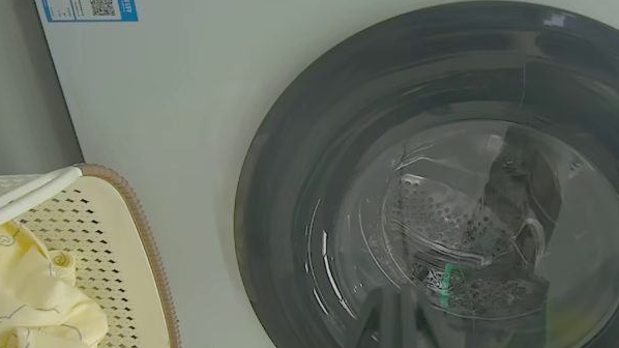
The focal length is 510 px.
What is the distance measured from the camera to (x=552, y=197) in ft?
1.530

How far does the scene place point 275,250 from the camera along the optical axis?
0.529 metres

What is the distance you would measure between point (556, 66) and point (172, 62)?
13.29 inches

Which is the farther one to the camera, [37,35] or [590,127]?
[37,35]

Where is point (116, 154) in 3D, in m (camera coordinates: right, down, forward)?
(-0.198, -0.017, 0.571)

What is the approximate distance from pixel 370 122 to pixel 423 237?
0.156 m

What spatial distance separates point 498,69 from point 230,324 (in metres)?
0.434

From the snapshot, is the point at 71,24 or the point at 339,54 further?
the point at 71,24

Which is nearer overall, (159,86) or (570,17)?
(570,17)

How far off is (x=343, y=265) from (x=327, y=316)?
5.9 centimetres

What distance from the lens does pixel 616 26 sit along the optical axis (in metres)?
0.370

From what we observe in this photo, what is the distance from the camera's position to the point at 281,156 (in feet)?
1.587

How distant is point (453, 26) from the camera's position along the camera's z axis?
39.0cm

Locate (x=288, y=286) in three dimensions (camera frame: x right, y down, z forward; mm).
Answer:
(-22, 121, 545)

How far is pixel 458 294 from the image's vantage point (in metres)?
0.556

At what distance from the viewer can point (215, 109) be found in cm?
51.0

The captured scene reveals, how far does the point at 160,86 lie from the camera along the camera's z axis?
20.42 inches

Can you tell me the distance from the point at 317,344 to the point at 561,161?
12.78 inches

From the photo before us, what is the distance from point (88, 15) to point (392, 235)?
36.0 centimetres

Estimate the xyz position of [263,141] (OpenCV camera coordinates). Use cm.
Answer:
(-4.0, -2.7, 47.6)

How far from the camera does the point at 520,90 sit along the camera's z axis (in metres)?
0.407
